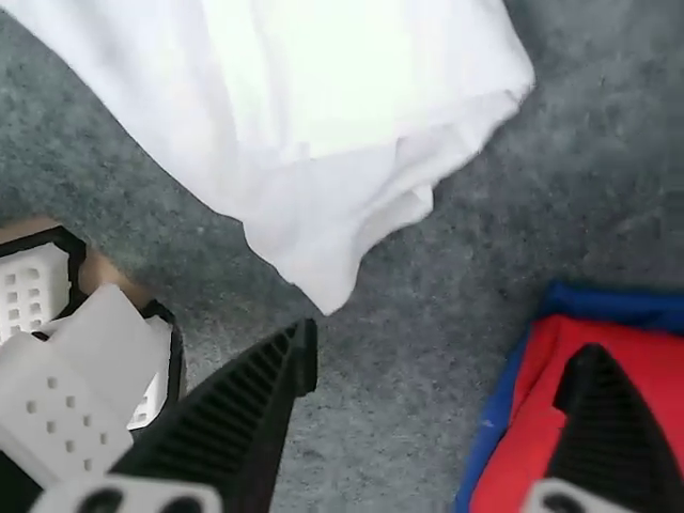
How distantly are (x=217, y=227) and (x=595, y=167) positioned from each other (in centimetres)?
16.0

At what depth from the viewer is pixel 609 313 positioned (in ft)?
0.696

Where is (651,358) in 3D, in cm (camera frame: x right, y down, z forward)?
(11.6, 3.9, 18.8)

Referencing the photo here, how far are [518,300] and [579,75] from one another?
0.098 meters

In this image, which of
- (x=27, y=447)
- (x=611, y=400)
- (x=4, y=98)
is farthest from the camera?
(x=4, y=98)

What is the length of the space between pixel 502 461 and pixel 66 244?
220mm

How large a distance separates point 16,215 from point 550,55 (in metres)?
0.229

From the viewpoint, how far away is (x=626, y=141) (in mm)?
191

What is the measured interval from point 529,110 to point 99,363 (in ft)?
0.641

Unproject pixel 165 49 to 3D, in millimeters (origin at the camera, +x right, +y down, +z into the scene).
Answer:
(-67, -74, 172)

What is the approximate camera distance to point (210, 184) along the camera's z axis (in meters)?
0.191

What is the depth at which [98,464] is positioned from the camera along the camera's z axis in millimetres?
177

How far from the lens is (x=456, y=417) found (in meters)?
0.255

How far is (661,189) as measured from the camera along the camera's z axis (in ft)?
0.654

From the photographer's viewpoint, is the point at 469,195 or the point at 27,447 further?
the point at 469,195

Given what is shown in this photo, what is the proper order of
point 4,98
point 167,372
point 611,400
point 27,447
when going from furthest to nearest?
point 167,372 > point 4,98 > point 27,447 > point 611,400

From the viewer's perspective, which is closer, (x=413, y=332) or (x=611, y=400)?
(x=611, y=400)

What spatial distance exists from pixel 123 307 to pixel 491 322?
167mm

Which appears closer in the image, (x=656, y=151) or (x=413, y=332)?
(x=656, y=151)

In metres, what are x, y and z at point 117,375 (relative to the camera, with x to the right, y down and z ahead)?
(-0.096, 0.049, 0.198)

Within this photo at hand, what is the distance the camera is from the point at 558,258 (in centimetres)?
21.4

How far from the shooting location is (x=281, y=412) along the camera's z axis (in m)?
0.108

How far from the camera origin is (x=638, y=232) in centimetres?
20.8
